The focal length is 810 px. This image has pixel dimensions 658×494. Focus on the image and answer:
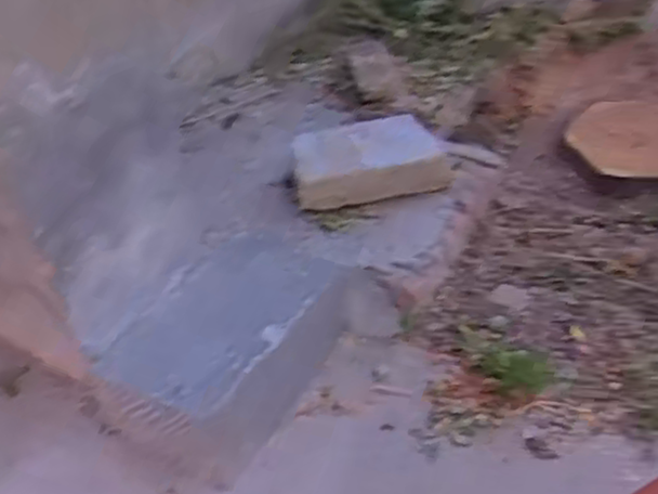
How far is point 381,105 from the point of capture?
196.6 cm

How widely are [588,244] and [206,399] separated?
0.908 m

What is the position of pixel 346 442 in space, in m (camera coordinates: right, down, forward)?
(0.034, 0.377, 1.575)

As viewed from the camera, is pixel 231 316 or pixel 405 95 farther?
pixel 405 95

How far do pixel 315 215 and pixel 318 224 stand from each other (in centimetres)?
2.3

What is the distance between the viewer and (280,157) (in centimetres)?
181.9

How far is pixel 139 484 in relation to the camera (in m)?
1.482

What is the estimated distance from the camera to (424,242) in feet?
5.672

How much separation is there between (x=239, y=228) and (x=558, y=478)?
0.800 meters

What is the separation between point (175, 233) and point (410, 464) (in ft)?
2.099

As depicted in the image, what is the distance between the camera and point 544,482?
1.496m

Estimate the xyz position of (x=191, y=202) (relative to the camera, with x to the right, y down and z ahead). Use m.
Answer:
(-0.283, -0.092, 1.660)

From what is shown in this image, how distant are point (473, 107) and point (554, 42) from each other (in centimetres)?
26.9

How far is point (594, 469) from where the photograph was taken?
1486 millimetres

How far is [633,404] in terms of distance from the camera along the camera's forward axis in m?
1.556

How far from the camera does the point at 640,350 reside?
1.632 metres

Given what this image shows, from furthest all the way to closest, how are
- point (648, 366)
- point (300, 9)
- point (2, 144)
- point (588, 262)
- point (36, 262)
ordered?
point (300, 9) > point (588, 262) > point (648, 366) > point (36, 262) > point (2, 144)

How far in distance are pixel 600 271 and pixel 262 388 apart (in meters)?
0.769

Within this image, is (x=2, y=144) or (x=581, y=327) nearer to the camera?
(x=2, y=144)

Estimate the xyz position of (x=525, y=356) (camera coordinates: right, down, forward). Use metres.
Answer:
(0.388, 0.217, 1.632)

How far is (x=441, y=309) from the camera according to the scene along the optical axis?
5.682 ft

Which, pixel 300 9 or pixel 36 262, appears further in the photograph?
pixel 300 9

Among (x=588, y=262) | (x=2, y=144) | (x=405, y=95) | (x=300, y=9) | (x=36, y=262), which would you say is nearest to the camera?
(x=2, y=144)
